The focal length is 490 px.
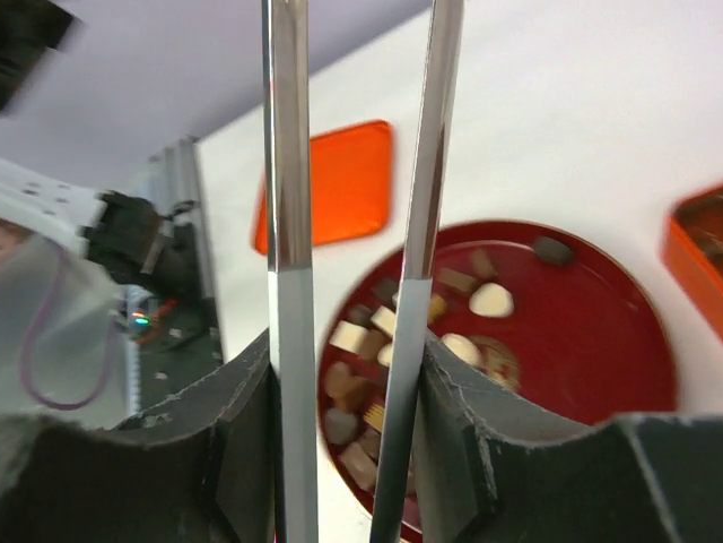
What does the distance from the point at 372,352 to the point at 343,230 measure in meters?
0.169

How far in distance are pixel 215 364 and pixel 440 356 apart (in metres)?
0.488

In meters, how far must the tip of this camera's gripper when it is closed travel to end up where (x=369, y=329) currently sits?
0.346

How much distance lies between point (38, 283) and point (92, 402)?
0.965 feet

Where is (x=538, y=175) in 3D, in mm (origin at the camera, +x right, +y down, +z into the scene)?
(188, -102, 524)

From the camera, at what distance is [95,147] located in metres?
0.807

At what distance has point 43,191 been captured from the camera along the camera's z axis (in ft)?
1.655

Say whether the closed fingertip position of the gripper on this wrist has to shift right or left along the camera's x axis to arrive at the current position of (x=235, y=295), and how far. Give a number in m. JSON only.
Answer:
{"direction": "left", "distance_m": 0.152}

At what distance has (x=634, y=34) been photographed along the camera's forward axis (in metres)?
0.577

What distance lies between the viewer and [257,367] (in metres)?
0.102

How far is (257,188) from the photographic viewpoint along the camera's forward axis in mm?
692

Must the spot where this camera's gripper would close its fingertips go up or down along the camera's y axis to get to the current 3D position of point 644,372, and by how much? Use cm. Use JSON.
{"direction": "down", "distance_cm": 6.3}

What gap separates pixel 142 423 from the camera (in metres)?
0.072

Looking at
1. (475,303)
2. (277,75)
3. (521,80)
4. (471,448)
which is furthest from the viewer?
(521,80)

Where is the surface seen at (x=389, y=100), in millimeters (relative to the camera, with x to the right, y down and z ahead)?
(38, -238, 680)

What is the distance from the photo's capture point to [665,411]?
14.15 inches

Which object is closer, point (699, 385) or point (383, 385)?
point (699, 385)

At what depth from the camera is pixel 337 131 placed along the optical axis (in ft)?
2.213

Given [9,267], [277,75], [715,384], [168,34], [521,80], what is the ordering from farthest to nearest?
[9,267] > [168,34] > [521,80] > [715,384] > [277,75]

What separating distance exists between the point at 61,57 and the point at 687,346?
84.1 centimetres

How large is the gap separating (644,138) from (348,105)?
385 mm

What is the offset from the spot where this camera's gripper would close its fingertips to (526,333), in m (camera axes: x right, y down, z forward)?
(0.152, 0.038, 0.289)

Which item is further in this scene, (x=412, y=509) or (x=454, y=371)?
(x=412, y=509)

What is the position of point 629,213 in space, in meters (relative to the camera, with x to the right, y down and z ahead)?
(0.253, -0.055, 0.464)

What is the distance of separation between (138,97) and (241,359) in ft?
2.604

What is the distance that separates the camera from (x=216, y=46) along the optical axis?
0.742m

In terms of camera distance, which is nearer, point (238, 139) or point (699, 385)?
point (699, 385)
